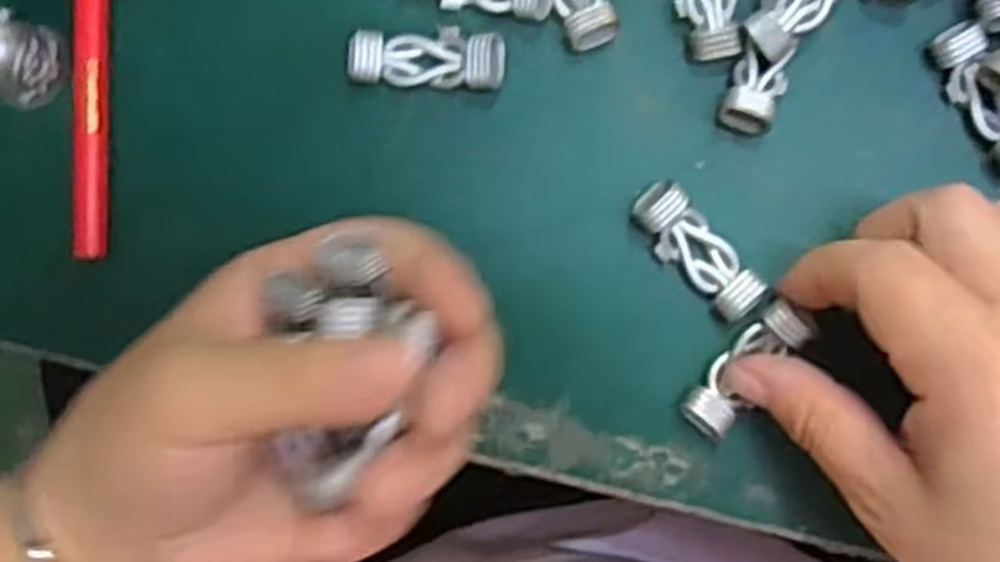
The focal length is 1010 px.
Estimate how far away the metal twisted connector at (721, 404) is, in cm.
29.2
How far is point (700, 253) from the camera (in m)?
0.29
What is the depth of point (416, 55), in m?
0.29
